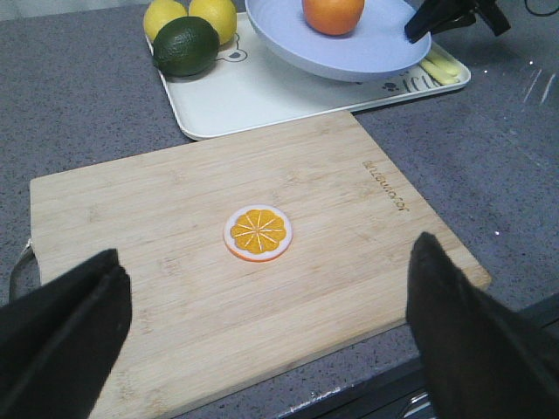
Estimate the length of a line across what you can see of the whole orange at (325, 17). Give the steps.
Actual span ≈ 6.6 cm
Endpoints: (305, 17), (360, 17)
Apparent span = 360 − 305 = 55 px
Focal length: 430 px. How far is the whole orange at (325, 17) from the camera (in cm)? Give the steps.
Depth = focal length × actual span ÷ apparent span = 430 × 6.6 ÷ 55 = 51.6 cm
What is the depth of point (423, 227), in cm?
36.8
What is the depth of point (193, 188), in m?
0.388
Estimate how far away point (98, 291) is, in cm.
8.5
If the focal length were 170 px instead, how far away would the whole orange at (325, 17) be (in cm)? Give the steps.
Depth = focal length × actual span ÷ apparent span = 170 × 6.6 ÷ 55 = 20.4 cm
